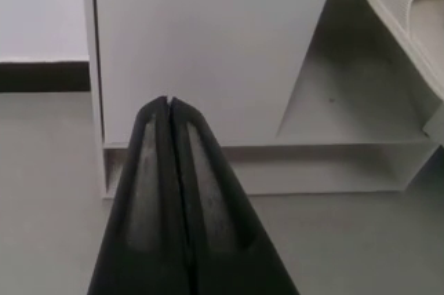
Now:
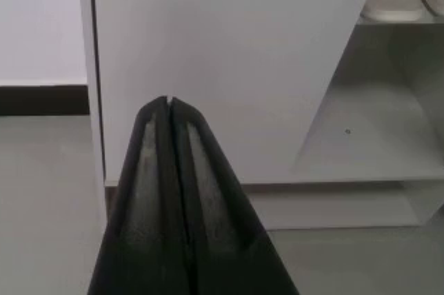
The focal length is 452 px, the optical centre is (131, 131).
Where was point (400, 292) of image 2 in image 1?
[379, 251]
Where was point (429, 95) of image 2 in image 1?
[406, 67]
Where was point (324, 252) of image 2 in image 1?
[309, 215]
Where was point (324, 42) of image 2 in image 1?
[302, 5]
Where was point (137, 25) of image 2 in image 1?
out of view
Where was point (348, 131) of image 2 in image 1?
[330, 100]
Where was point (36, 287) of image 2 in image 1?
[40, 246]
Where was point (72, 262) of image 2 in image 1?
[73, 224]
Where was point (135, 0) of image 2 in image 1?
out of view
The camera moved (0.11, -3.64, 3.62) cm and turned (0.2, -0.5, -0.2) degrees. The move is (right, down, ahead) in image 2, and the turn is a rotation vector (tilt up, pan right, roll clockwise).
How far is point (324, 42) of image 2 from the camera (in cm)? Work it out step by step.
Same point in image 1: (302, 5)
Lens distortion: small
Corrected for the turn = (302, 5) rotated by (-0.2, 0.5, 0.2) degrees = (307, 7)
Disparity in y = 7 - 42 = -35 px
Pixels from centre = 7 - 131 = -124 px
Depth = (focal length * move down - pixels from centre * move ahead) / disparity = (452 * (-3.64) - (-124) * 3.62) / (-35) = (-1645.28 - (-448.88)) / (-35) = -1196.4 / (-35) = 34.2 cm
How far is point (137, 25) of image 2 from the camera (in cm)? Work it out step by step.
Same point in image 1: out of view, so can't triangulate
Estimated depth ≈ 31.8 cm
